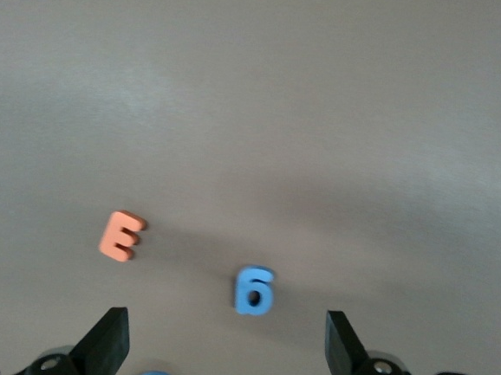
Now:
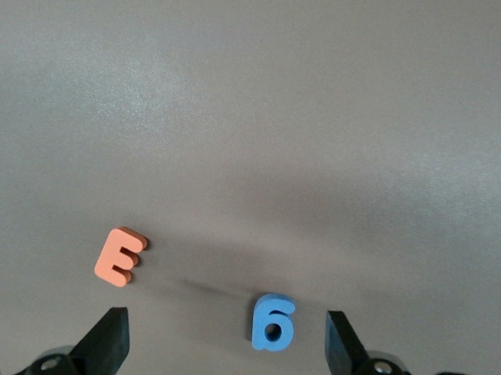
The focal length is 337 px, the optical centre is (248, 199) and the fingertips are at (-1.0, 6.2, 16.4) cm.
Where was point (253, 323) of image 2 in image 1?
[236, 291]
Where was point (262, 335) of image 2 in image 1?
[244, 301]
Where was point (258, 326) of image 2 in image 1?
[241, 293]
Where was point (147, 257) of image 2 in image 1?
[146, 236]
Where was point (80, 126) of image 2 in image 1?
[84, 125]
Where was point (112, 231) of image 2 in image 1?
[113, 213]
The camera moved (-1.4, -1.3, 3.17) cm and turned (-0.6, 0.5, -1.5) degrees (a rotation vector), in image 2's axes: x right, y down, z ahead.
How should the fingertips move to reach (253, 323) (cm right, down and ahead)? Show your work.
In image 1: (236, 291)
Lens distortion: small
With the camera's turn undone = (236, 291) rotated by (0.6, -0.5, 1.5) degrees = (231, 287)
Disparity in y = 287 - 323 = -36 px
Pixels from centre = 287 - 199 = 88 px
Depth = (focal length * move down - pixels from centre * move ahead) / disparity = (337 * (-1.3) - 88 * 3.17) / (-36) = (-438.1 - 278.96) / (-36) = -717.06 / (-36) = 19.9 cm
Right of the camera = (x - centre x) * depth / focal length = (253 - 248) * 19.9 / 337 = 0.3 cm
Down from the camera = (y - centre y) * depth / focal length = (323 - 199) * 19.9 / 337 = 7.3 cm
From the fingertips = (right, down, depth) - fingertips = (0.3, 7.3, 19.9) - (-1.0, 6.2, 16.4) = (1.3, 1.1, 3.5) cm
Is that point where the fingertips would close? no
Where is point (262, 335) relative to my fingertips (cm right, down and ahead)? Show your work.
In image 1: (244, 301)
Lens distortion: small
With the camera's turn undone = (244, 301) rotated by (0.6, -0.5, 1.5) degrees = (238, 297)
Disparity in y = 297 - 335 = -38 px
Pixels from centre = 297 - 199 = 98 px
Depth = (focal length * move down - pixels from centre * move ahead) / disparity = (337 * (-1.3) - 98 * 3.17) / (-38) = (-438.1 - 310.66) / (-38) = -748.76 / (-38) = 19.7 cm
Right of the camera = (x - centre x) * depth / focal length = (262 - 248) * 19.7 / 337 = 0.8 cm
Down from the camera = (y - centre y) * depth / focal length = (335 - 199) * 19.7 / 337 = 8.0 cm
From the fingertips = (right, down, depth) - fingertips = (0.8, 8.0, 19.7) - (-1.0, 6.2, 16.4) = (1.8, 1.8, 3.3) cm
Is that point where the fingertips would close? no
